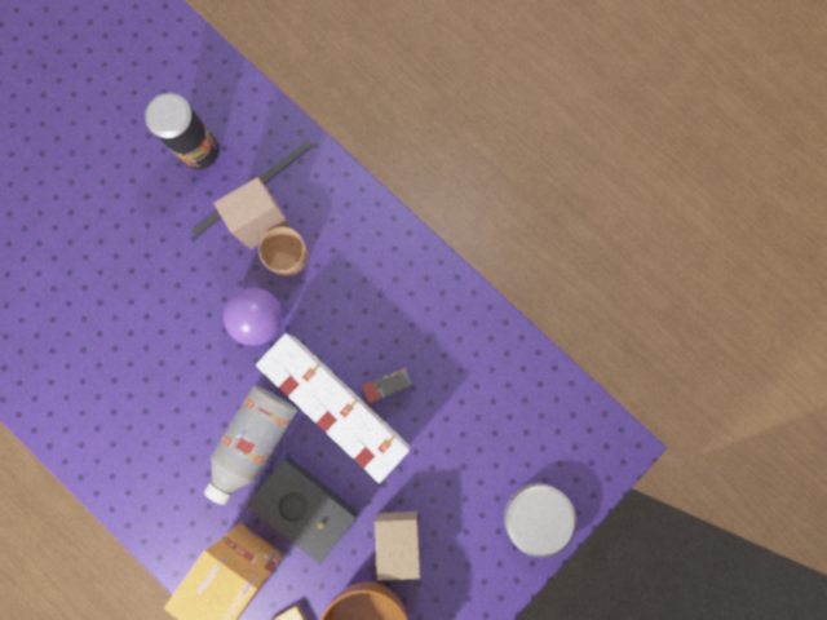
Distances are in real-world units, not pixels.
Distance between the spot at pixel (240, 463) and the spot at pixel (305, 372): 0.13 m
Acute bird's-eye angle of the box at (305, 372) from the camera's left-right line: 43°
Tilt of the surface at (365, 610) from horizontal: 0°
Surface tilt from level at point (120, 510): 0°
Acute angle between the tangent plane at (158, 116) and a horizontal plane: 0°
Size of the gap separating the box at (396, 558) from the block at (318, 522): 0.02 m
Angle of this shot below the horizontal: 84°
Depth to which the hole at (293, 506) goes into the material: 0.01 m
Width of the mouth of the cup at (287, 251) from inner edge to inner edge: 0.05 m
